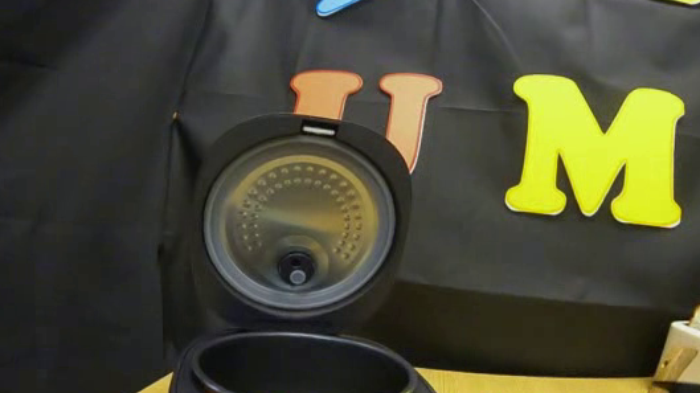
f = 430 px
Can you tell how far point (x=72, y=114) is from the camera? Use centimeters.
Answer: Around 70.4 centimeters
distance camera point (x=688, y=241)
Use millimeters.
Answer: Around 552 millimeters
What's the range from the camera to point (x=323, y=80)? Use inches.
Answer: Around 33.2 inches
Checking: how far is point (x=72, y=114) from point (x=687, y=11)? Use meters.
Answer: Around 1.268 meters
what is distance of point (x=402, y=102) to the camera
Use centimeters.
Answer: Around 79.1 centimeters
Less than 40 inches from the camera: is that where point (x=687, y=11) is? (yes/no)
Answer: Yes
